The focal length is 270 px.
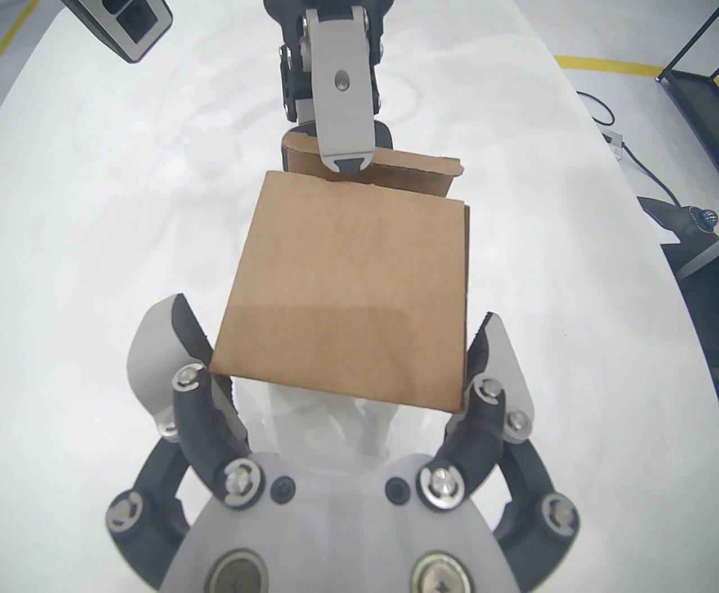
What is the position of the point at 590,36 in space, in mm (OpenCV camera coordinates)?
(1342, -1442, 1255)

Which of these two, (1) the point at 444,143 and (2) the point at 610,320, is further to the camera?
(1) the point at 444,143

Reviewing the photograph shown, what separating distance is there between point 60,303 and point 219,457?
0.194 meters

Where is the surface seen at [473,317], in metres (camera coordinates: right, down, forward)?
(0.086, 0.011, 0.177)

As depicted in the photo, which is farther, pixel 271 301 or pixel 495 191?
pixel 495 191

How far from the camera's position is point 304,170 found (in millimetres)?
115

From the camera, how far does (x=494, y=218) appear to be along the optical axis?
203 mm

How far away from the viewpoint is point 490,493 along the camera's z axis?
14.5 centimetres

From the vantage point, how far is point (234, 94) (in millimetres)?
231

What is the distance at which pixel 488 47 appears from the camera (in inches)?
10.87

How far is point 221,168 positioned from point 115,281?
111 mm

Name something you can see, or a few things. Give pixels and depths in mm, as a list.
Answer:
- carton (347,291): 94 mm

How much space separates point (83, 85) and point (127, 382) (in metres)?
0.298

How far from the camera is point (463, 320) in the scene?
0.303 feet

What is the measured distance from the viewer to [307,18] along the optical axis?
85 mm

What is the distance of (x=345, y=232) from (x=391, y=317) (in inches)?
1.45

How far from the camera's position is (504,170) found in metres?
0.219

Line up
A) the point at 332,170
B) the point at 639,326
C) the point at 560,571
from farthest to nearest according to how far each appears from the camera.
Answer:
1. the point at 639,326
2. the point at 560,571
3. the point at 332,170
